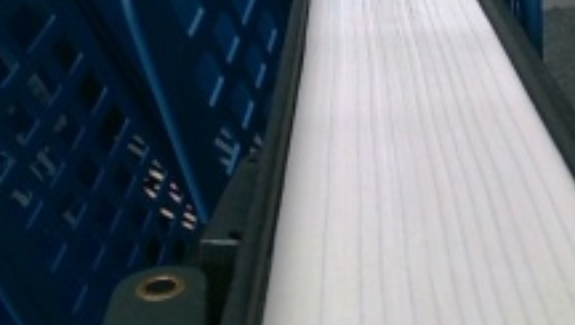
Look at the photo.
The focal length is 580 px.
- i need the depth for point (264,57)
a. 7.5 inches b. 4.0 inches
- a
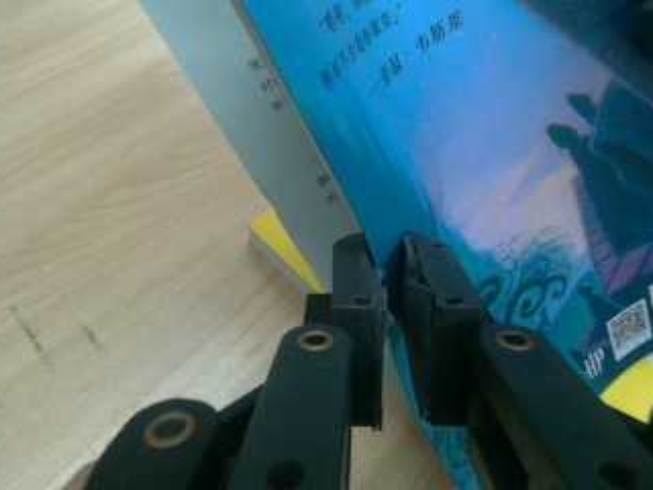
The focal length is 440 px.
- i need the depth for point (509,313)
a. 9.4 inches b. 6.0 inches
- b
